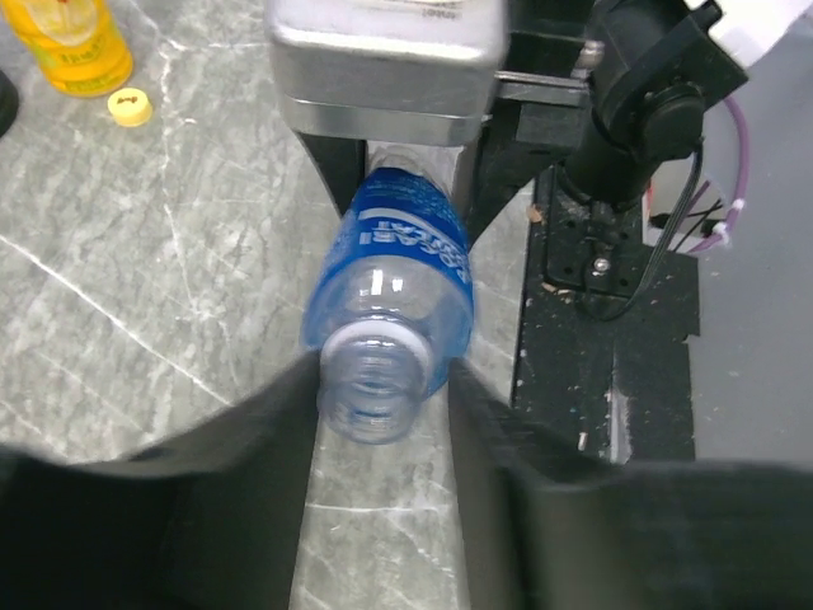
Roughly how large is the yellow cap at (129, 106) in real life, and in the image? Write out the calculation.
True span ≈ 2.9 cm
Edges: (113, 115), (147, 98)
Apparent span = √((147 - 113)² + (115 - 98)²) = 38 px
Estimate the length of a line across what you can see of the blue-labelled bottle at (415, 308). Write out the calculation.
True span ≈ 4.8 cm
Edges: (323, 268), (471, 333)
Apparent span = √((471 - 323)² + (333 - 268)²) = 162 px
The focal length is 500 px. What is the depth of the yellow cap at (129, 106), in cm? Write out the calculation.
Distance = focal length · true span / apparent span = 500 · 2.9 / 38 = 38.2 cm
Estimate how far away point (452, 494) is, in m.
0.290
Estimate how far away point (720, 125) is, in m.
0.431
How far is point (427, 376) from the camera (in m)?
0.137
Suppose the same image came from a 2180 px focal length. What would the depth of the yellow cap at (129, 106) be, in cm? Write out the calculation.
Distance = focal length · true span / apparent span = 2180 · 2.9 / 38 = 166.4 cm
